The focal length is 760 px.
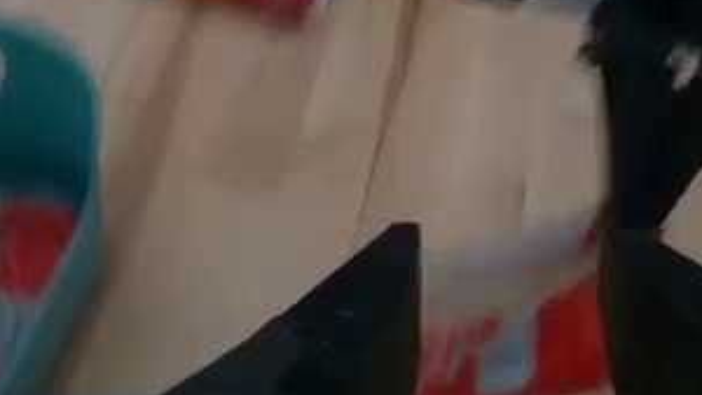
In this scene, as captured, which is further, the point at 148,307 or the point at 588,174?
the point at 588,174

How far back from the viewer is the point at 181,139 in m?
0.449

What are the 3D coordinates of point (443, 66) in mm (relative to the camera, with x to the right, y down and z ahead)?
(62, -87, 493)

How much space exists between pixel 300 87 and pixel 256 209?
89 millimetres

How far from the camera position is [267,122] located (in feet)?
1.507

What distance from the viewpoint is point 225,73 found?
0.477 m

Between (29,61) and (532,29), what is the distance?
1.064 feet

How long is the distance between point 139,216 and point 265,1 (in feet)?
0.539

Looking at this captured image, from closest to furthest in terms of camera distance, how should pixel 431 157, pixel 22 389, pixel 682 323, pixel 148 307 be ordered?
pixel 682 323 → pixel 22 389 → pixel 148 307 → pixel 431 157

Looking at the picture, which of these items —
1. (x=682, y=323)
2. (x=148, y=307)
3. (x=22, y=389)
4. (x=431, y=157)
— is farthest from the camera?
(x=431, y=157)

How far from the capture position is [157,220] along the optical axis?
421 mm

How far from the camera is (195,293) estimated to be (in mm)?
402

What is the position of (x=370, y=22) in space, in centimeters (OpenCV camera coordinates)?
(1.4, -11.9, 50.8)

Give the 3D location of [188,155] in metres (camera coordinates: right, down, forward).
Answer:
(-0.090, -0.025, 0.444)

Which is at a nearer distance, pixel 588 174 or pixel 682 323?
pixel 682 323

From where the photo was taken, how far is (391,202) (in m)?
0.438

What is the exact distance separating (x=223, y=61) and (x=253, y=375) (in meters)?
0.432

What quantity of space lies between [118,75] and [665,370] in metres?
0.434

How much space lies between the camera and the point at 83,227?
334mm

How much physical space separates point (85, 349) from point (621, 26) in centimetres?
28.8

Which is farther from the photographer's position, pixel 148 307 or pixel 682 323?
pixel 148 307

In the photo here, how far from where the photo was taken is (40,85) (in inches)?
13.83

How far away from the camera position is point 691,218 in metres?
0.448
